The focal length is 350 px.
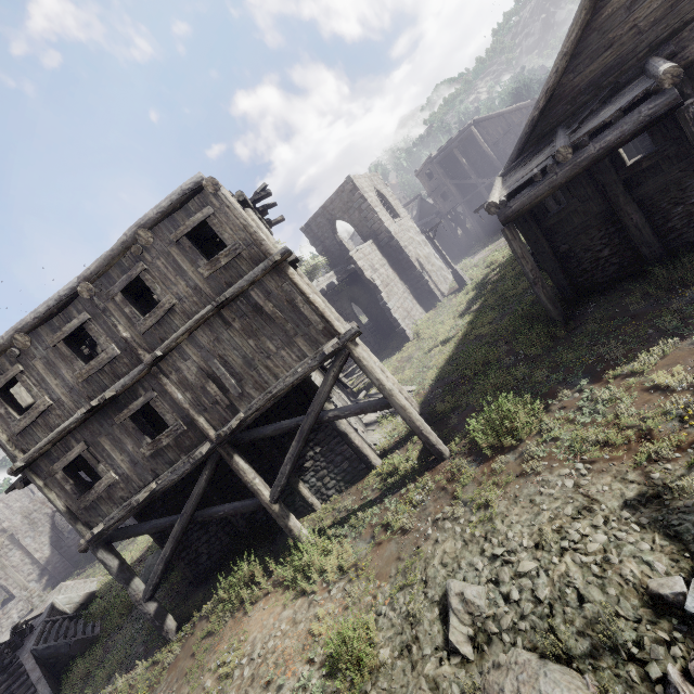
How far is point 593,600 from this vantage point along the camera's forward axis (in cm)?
482

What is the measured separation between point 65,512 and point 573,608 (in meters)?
12.1

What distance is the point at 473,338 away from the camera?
1644cm

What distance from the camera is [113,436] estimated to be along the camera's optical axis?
9711mm

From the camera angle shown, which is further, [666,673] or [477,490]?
[477,490]

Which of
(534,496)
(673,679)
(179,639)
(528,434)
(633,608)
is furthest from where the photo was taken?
(179,639)

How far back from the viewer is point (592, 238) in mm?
11758

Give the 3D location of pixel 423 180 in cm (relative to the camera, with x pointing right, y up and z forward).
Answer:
(841, 1830, 3816)

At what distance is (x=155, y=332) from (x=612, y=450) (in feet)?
35.9

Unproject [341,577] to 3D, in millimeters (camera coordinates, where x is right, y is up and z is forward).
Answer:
(-146, -5634, 8484)

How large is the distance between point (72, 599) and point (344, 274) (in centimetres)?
2490

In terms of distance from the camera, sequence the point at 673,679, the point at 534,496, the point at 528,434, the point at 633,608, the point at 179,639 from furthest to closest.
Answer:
the point at 179,639 > the point at 528,434 > the point at 534,496 > the point at 633,608 > the point at 673,679

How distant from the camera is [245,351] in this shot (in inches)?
378

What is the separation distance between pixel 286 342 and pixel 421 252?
2127 cm

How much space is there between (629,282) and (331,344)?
1012 cm

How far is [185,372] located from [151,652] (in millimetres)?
8632

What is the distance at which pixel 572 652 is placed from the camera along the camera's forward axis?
4594 millimetres

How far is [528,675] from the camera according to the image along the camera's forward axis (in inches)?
179

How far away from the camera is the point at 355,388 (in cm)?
2112

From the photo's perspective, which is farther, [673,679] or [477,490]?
[477,490]

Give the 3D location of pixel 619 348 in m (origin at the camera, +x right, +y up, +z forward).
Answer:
(6.90, -0.04, 8.77)

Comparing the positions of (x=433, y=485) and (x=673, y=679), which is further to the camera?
(x=433, y=485)

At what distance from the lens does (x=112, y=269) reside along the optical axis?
9383mm
